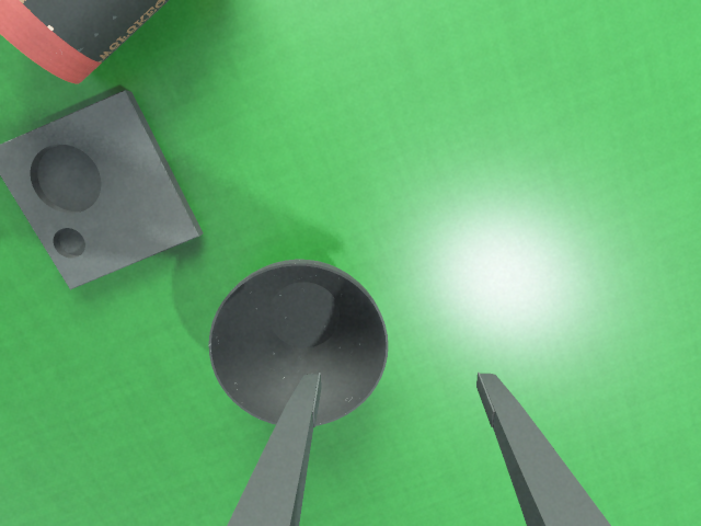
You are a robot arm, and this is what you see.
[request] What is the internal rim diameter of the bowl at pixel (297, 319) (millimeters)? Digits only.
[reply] 86
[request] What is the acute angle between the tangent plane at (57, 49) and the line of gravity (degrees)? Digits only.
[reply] 38
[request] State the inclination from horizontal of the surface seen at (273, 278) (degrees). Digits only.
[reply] 53
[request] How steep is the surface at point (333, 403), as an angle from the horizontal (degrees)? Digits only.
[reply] 79
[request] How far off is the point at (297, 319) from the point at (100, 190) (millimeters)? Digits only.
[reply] 129
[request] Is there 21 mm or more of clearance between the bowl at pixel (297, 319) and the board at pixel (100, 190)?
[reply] yes
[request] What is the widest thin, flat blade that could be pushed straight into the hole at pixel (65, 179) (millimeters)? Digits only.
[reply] 35
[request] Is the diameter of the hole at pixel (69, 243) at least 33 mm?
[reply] no
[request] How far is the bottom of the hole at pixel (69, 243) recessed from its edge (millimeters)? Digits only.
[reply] 6
